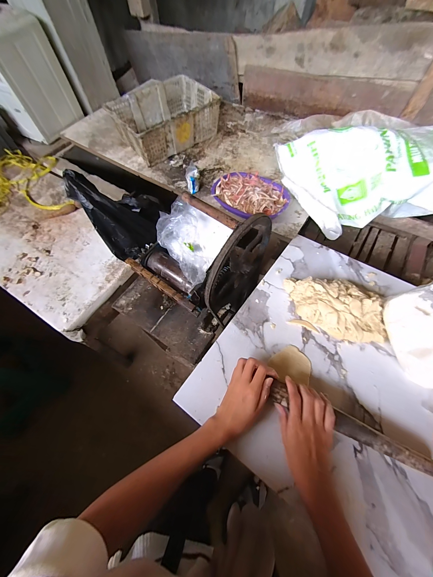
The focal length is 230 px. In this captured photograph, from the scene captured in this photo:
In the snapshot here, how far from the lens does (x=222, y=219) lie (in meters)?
0.521

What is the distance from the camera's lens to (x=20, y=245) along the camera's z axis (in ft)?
3.131

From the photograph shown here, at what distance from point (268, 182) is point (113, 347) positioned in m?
1.155

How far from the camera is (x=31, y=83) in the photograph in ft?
3.582

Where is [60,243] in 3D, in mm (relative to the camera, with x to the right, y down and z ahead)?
(-648, -185, 958)

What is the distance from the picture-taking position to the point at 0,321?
3.607 feet

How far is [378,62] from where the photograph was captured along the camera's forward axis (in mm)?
987

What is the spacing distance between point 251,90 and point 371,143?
85.1cm

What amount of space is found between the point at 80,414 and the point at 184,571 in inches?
46.54

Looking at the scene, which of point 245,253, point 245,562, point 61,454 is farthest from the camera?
point 61,454

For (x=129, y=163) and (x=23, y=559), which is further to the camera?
(x=129, y=163)

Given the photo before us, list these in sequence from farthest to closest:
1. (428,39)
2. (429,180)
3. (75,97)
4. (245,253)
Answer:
(75,97) > (428,39) > (429,180) > (245,253)

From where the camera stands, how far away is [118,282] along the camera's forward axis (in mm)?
871

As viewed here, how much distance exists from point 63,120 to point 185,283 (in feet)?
4.565

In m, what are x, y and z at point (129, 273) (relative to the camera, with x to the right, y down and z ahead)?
(-0.339, -0.057, 0.899)

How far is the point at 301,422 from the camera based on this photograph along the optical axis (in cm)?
35.5

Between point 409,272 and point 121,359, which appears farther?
point 121,359

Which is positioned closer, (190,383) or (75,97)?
(190,383)

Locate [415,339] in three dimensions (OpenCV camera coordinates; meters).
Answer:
(0.342, 0.088, 0.397)

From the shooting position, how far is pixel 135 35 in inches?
54.91

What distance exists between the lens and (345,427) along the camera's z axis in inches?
14.29

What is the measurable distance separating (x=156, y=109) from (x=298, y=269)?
1233 millimetres

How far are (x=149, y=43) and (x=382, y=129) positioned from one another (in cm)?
150.3
